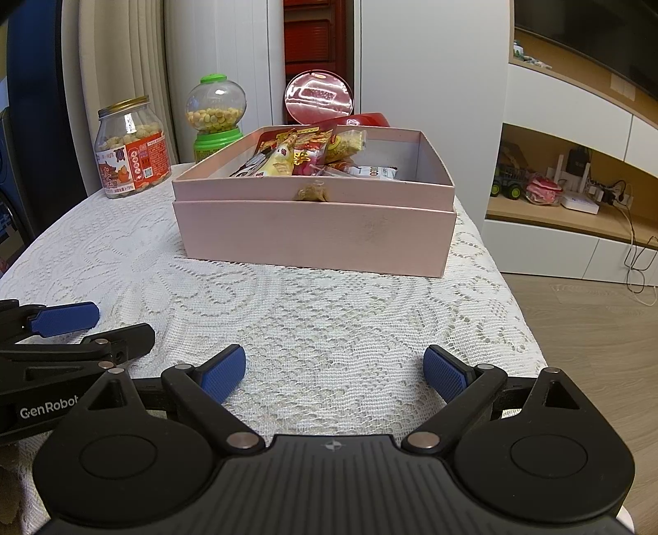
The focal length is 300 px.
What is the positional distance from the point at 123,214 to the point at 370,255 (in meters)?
0.316

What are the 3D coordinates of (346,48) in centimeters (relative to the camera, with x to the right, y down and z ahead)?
(6.0, -83.1, 89.8)

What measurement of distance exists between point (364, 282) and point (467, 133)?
80.8cm

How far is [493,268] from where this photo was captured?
8.59 inches

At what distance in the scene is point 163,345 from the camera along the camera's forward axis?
160 millimetres

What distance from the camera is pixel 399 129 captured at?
1.068 feet

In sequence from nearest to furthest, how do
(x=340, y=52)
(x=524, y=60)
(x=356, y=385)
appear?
(x=356, y=385)
(x=524, y=60)
(x=340, y=52)

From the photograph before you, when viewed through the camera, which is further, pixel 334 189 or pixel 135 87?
pixel 135 87

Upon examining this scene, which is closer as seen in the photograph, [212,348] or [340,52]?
[212,348]

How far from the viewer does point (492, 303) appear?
18.4 cm

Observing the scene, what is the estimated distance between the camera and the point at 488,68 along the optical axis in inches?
25.08

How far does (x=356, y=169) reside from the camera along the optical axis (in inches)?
12.53

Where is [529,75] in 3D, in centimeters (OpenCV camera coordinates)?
(59.5, -59.7, 62.3)

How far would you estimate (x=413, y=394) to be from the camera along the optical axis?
0.452 feet

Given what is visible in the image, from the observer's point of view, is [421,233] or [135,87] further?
[135,87]

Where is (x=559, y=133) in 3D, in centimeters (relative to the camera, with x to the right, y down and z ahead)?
(75.3, -46.7, 71.4)

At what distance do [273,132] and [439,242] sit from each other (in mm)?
257

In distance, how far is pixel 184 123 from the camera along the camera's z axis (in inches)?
27.74

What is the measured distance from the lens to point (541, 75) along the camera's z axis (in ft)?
2.001

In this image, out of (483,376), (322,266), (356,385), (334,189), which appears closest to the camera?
(483,376)

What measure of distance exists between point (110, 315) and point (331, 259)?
166 millimetres

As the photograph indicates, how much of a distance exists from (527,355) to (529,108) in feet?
3.030

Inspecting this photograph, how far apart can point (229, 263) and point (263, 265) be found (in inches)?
1.13
